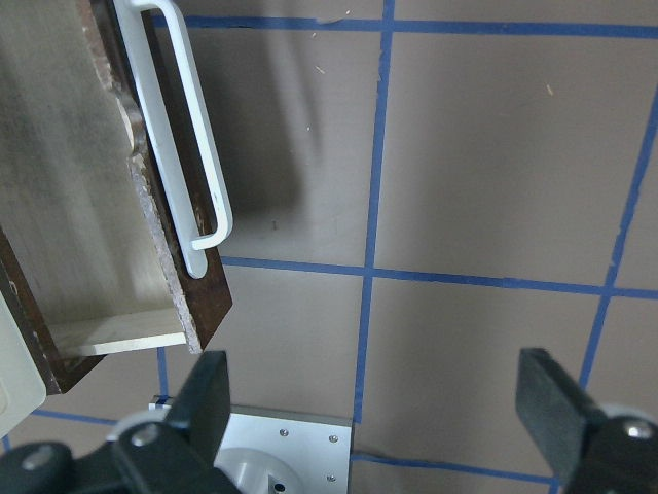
The sideways and vertical offset from the gripper's axis to the white handle near 179,36 is 112 mm left and 136 mm up.
The distance from the camera to the white handle near 179,36 is 295 mm.
